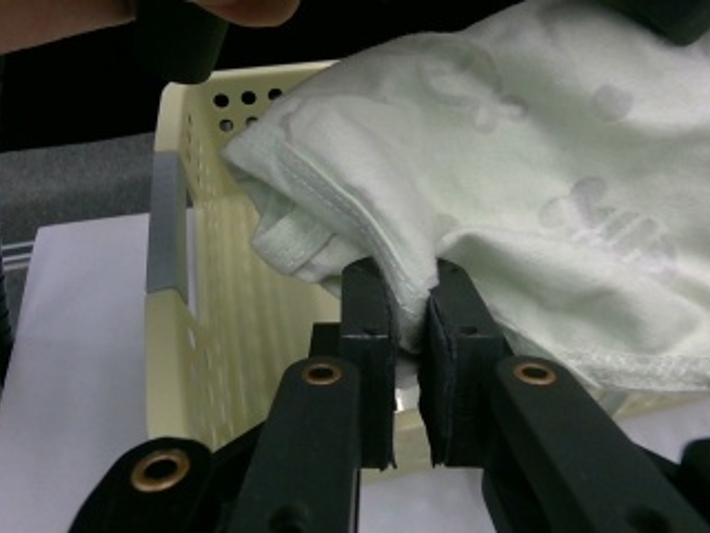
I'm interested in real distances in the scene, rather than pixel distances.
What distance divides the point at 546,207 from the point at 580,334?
0.026m

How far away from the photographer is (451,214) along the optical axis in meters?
0.098

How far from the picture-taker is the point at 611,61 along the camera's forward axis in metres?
0.091

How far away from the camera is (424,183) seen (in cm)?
9.8

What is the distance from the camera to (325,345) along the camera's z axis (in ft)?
0.277

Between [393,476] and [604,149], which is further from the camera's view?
[393,476]

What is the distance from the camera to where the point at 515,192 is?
0.317ft

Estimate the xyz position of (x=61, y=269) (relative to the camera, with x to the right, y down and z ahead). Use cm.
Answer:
(-17.0, 0.2, 27.9)

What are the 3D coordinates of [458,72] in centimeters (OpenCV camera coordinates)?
(2.2, -4.1, 10.0)

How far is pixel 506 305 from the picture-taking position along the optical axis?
0.096 metres

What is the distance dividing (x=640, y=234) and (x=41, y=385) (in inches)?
10.18

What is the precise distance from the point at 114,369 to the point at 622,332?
0.754 ft

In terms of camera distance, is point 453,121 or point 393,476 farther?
point 393,476

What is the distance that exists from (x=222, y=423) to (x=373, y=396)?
0.147 m

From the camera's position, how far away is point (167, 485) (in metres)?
0.053

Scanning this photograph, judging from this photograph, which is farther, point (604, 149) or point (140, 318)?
point (140, 318)

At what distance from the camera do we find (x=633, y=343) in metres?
0.088

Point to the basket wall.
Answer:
[211, 323]
